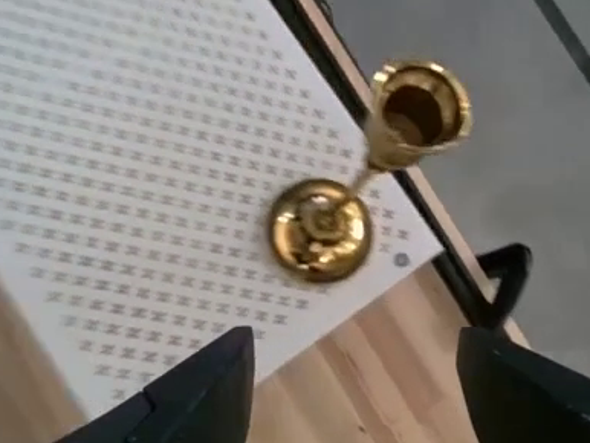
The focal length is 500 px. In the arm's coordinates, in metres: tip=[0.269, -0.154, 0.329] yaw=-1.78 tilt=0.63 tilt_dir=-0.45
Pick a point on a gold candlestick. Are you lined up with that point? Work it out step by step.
Gold candlestick: at (320, 226)
Spot straight below the gripper: (281, 369)
Error right in the picture ≈ 0.019 m
Error up in the picture ≈ 0.083 m
Picture right, in the arm's axes = (cos(yaw), sin(yaw)) = (cos(-1.78), sin(-1.78)) = (-0.208, -0.978)
Picture up, in the arm's axes = (-sin(yaw), cos(yaw)) = (0.978, -0.208)
Move = error right × picture right + error up × picture up = 0.019 × (-0.208, -0.978) + 0.083 × (0.978, -0.208) = (0.077, -0.036) m
New position = tip + move = (0.269, -0.154) + (0.077, -0.036) = (0.346, -0.190) m
Length of the move = √(0.077² + (-0.036)²) = 0.085 m
Lined up (within 0.02 m)? 0.085 ≥ 0.02, so no
